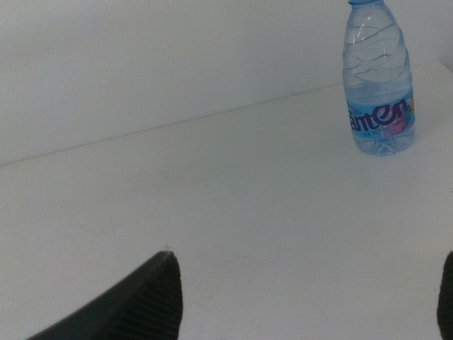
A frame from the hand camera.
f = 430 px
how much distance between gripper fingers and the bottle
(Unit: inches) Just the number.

12.2

